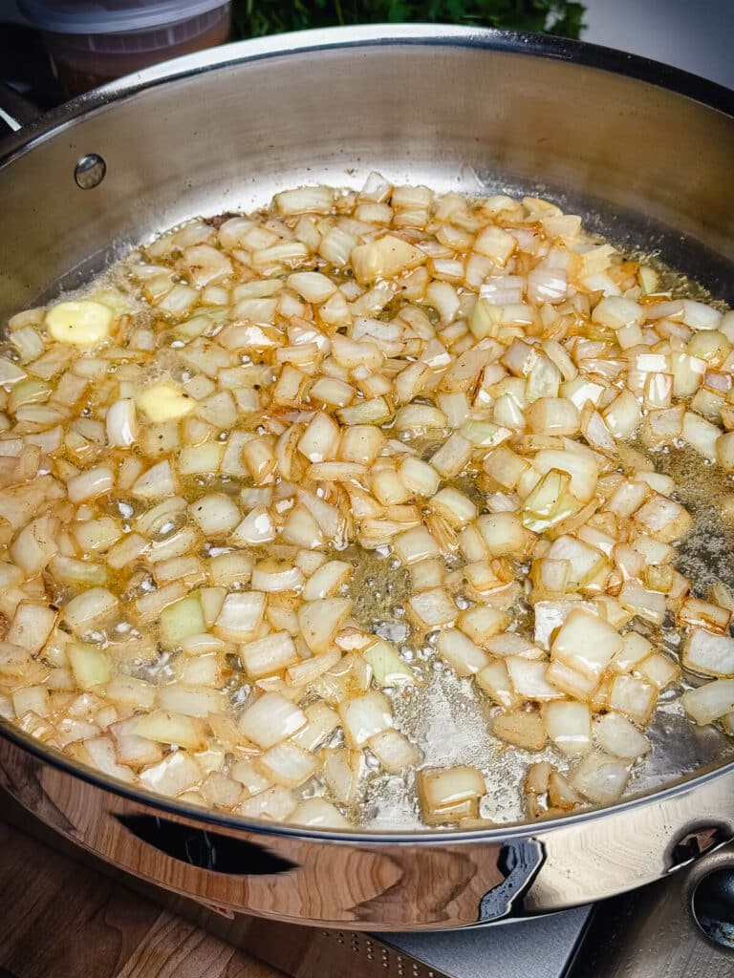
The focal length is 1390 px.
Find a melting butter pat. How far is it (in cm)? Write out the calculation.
Position in the image: (79, 322)
Opposite edges: (46, 323), (112, 321)
Size in the image = sqrt((112 - 46)^2 + (323 - 321)^2) = 66 px
Actual size ≈ 2.5 cm
Depth = focal length * actual size / size in the image = 1390 * 2.5 / 66 = 52.7 cm
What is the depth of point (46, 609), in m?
0.449
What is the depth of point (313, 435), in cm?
48.4
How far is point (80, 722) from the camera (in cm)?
43.0
